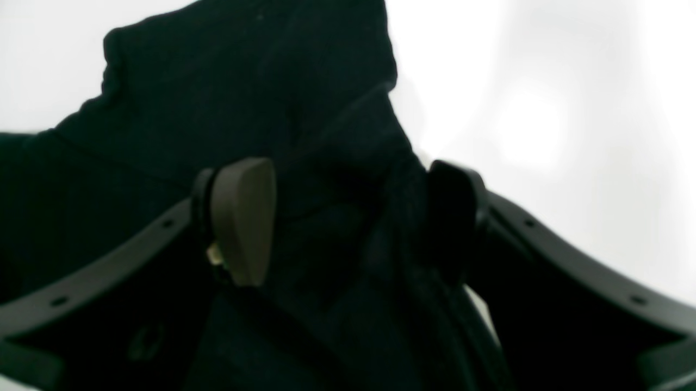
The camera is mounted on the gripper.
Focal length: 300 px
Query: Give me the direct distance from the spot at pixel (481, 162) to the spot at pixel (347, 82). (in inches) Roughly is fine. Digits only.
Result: 3
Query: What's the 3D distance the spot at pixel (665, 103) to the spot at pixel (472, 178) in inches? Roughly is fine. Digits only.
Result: 4
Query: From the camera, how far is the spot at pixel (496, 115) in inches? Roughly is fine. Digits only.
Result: 5
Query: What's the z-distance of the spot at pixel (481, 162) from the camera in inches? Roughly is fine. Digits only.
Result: 5
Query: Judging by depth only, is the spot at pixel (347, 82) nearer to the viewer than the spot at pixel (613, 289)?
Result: No
